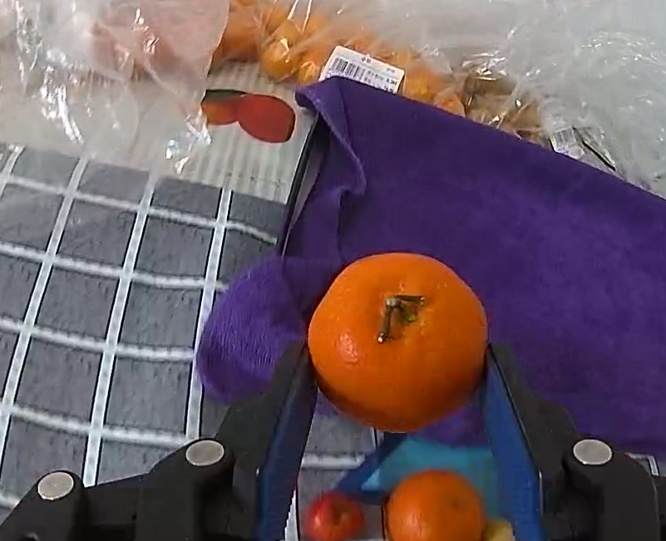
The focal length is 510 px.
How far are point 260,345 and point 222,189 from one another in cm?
11.3

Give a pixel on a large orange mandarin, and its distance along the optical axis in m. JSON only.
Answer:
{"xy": [397, 339], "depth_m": 0.100}

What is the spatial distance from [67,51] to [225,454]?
0.279 metres

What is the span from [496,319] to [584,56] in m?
0.270

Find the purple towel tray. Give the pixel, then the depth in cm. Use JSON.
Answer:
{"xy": [539, 264], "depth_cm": 31.5}

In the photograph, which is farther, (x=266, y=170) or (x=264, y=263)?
(x=266, y=170)

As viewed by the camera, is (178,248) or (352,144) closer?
(178,248)

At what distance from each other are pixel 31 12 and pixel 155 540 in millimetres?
314

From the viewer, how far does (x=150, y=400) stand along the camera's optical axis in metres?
0.204

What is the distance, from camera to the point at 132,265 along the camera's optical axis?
0.239 metres

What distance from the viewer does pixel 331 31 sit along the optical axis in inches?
14.14

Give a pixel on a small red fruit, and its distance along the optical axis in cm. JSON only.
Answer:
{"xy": [333, 518], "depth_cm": 18.1}

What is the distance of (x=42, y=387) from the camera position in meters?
0.193

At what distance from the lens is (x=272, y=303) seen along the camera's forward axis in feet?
0.678

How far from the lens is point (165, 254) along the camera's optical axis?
0.247 m

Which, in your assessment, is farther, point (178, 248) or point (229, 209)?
point (229, 209)

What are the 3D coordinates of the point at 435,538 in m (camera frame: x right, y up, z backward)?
(0.037, -0.105, -0.178)

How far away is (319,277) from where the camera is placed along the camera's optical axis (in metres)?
0.236

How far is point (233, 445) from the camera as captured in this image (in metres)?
0.081

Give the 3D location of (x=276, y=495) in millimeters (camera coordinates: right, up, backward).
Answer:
(-10, -37, -77)
